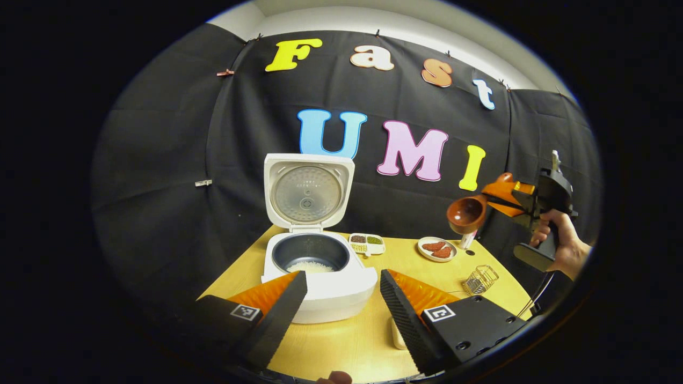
Seen from the camera, the spot at pixel [230, 93] lies at a depth of 64 centimetres.
The z-distance from the camera to the spot at pixel [253, 122] is 72 centimetres.
The spot at pixel [234, 112] has a depth from the camera of 69 centimetres.
Out of the spot at pixel [340, 212] and the spot at pixel [398, 71], the one further from the camera is the spot at pixel [398, 71].
The real-world distance between the spot at pixel [253, 122] and the spot at pixel [234, 112] is approximately 14 centimetres.
The scene depth at the spot at pixel [415, 200] is 82 centimetres.
The distance separating the spot at pixel [415, 200] and the spot at pixel [398, 71] is roughly 79 centimetres.
